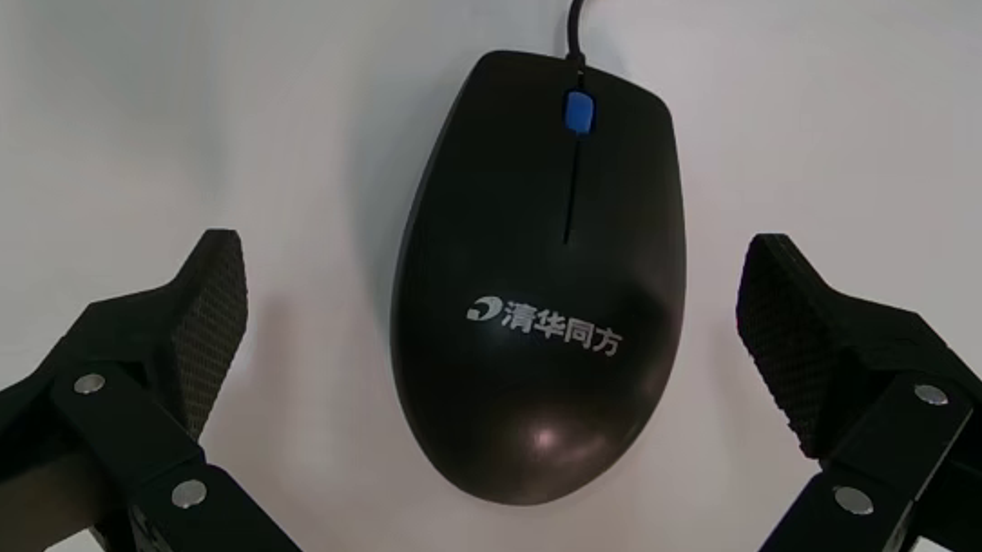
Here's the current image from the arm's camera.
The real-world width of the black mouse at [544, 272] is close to 61 millimeters.
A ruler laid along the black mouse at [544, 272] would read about 107 millimeters.
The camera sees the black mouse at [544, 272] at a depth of 163 millimeters.
